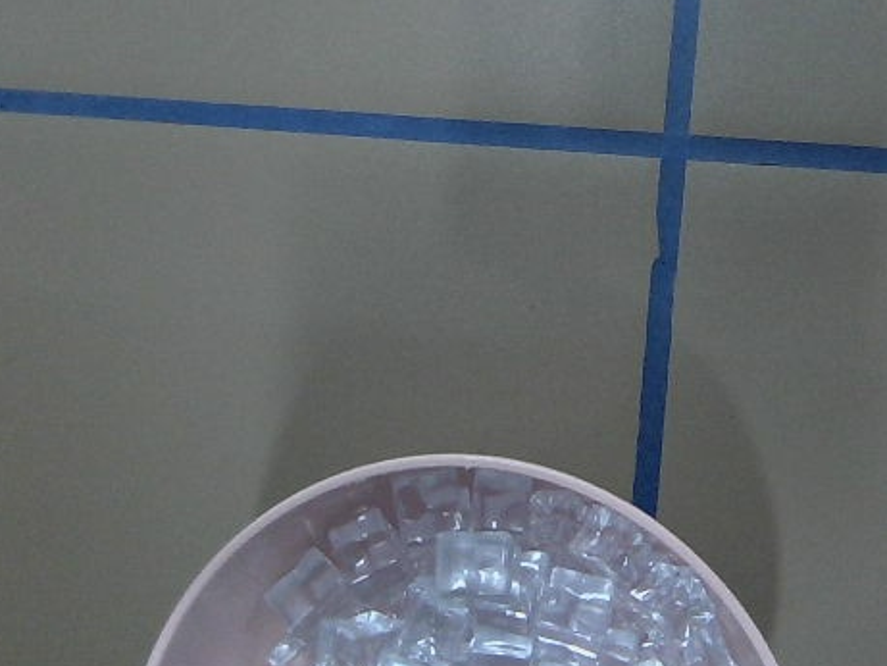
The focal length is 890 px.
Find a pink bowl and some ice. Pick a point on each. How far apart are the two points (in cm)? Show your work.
Pink bowl: at (204, 665), depth ≈ 28.6 cm
Ice: at (474, 563), depth ≈ 28.4 cm
Offset in the image plane ≈ 9.3 cm
Depth offset = 28.6 - 28.4 = 0.2 cm
Total distance = √(offset in the image plane² + depth offset²) = √(9.3² + 0.2²) = 9.3 cm
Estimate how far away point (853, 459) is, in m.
0.342
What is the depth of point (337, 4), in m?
0.371
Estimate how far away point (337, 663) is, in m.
0.303
